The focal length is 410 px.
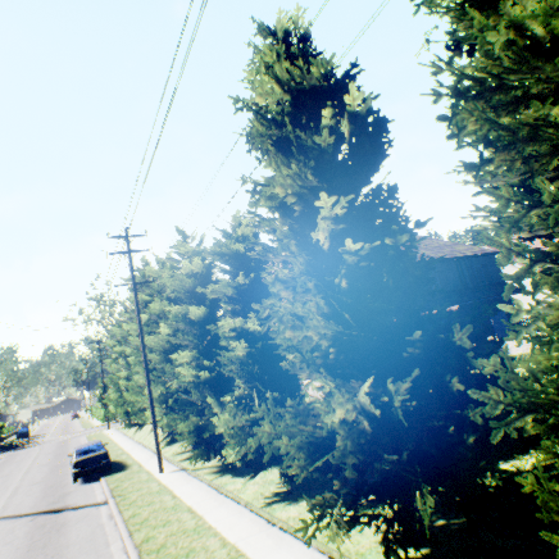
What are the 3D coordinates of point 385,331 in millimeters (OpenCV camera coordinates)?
(2040, 992, 8376)

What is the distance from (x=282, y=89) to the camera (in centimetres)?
911

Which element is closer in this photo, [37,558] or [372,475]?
[372,475]

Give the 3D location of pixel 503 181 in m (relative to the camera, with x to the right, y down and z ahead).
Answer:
(2.95, -1.33, 5.68)

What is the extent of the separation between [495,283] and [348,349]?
30.0m

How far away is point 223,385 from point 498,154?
1530cm

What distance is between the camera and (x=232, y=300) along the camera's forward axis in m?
13.9

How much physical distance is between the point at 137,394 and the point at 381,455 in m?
22.5

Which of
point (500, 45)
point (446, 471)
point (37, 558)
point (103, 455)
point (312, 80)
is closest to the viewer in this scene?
point (500, 45)

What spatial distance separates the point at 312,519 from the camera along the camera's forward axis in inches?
311

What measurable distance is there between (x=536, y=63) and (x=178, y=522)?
13105 mm

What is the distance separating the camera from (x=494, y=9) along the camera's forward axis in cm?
516

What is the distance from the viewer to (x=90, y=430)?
5350 cm

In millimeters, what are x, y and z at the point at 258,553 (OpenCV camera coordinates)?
(-505, 5812, 9134)

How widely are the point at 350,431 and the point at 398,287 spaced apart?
2928 millimetres

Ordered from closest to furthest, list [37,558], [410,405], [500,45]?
1. [500,45]
2. [410,405]
3. [37,558]

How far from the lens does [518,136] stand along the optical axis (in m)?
4.55

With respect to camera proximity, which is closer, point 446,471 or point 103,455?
point 446,471

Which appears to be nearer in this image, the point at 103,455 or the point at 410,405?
the point at 410,405

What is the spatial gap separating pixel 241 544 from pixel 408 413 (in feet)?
16.0

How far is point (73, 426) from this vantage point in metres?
70.4

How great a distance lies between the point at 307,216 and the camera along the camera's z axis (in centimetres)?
948

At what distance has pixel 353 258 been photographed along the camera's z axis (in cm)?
799
